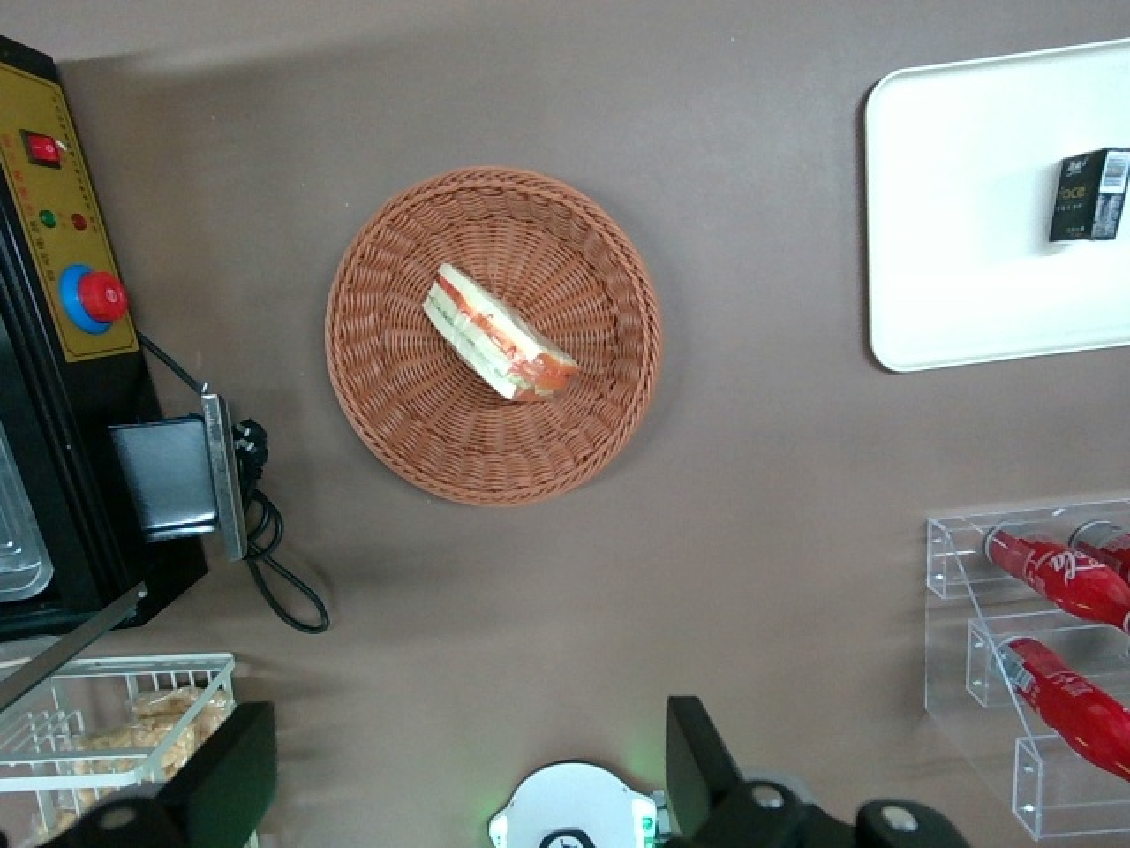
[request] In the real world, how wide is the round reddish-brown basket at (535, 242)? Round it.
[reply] From the image, the width of the round reddish-brown basket at (535, 242) is estimated at 29 centimeters.
